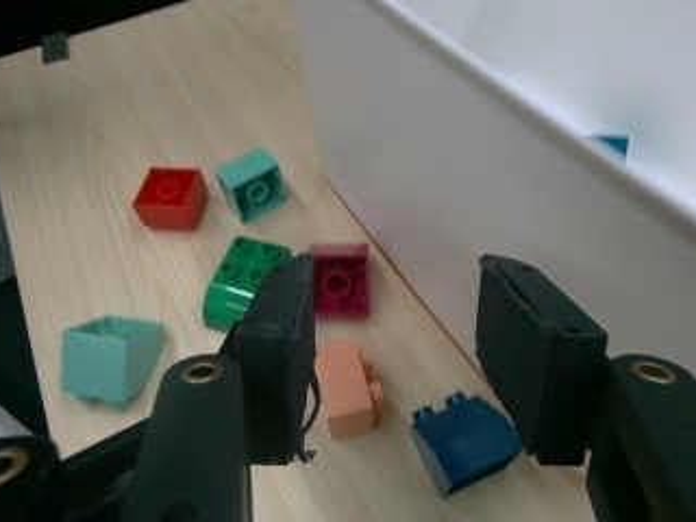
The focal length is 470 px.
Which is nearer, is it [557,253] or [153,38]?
[557,253]

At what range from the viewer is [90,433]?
0.215m

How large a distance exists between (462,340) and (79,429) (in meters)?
0.178

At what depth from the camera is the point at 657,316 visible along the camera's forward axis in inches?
4.06

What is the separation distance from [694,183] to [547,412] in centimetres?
25.2

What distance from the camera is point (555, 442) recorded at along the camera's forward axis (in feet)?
0.243

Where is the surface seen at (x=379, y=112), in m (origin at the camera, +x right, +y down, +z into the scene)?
(0.012, -0.055, 0.175)

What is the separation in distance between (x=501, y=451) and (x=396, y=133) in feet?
0.400

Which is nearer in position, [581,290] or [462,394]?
[581,290]

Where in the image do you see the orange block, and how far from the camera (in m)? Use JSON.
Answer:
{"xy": [346, 390], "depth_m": 0.189}

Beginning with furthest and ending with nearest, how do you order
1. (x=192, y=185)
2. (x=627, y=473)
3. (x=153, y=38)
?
(x=153, y=38), (x=192, y=185), (x=627, y=473)

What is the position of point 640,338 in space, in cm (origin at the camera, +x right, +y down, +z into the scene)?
(6.9, 1.8, 11.0)

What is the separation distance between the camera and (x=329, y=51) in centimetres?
19.0

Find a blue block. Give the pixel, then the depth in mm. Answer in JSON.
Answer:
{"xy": [462, 442], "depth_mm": 175}

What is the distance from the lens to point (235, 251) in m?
0.243

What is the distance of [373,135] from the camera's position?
0.191 metres

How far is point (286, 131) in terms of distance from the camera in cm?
33.1

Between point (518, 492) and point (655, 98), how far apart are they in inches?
8.70

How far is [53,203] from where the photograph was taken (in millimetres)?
303
